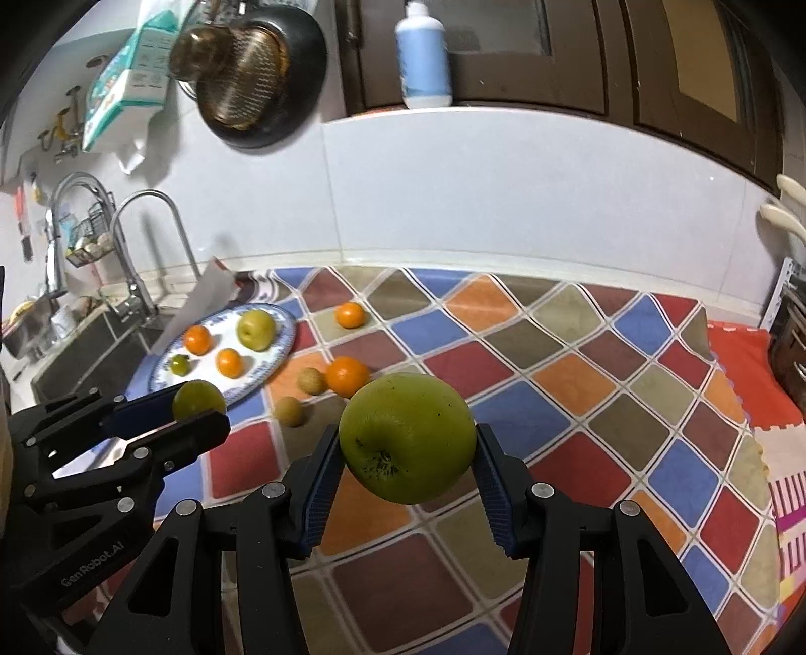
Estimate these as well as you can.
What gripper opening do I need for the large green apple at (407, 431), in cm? My estimate is 4.6 cm.
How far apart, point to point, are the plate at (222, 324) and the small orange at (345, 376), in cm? 26.9 cm or so.
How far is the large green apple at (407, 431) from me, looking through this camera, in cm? Approximately 9.4 cm.
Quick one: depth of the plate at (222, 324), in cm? 40.3 cm from the camera.
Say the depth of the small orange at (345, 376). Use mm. I'd say 263 mm.
